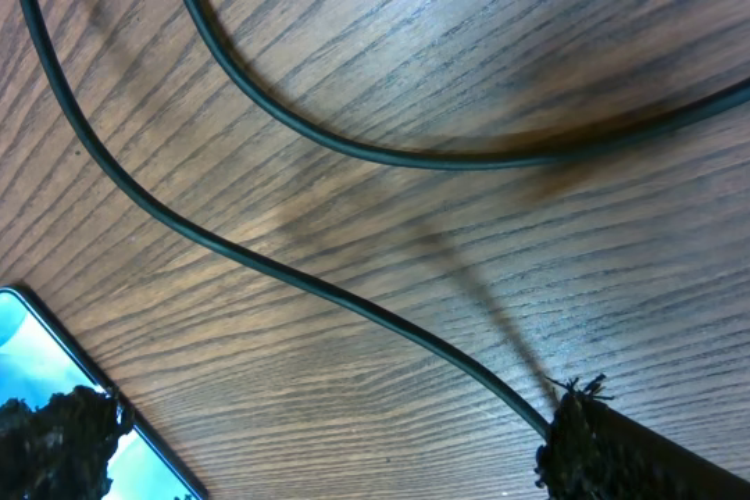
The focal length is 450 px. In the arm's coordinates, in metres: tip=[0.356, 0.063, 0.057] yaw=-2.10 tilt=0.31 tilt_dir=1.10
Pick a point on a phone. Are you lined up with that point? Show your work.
Phone: at (3, 354)
Where the gripper would land: (399, 269)
Error right in the image ≈ -0.200 m
Error up in the image ≈ -0.078 m
Image right, in the arm's axes = (cos(yaw), sin(yaw)) = (cos(-2.10), sin(-2.10)) = (-0.505, -0.863)
Image up, in the arm's axes = (-sin(yaw), cos(yaw)) = (0.863, -0.505)
Move = error right × image right + error up × image up = -0.200 × (-0.505, -0.863) + (-0.078) × (0.863, -0.505) = (0.034, 0.212) m
New position = tip + move = (0.356, 0.063) + (0.034, 0.212) = (0.390, 0.275) m
Length of the move = √(0.034² + 0.212²) = 0.215 m
Lined up (within 0.02 m)? 0.215 ≥ 0.02, so no
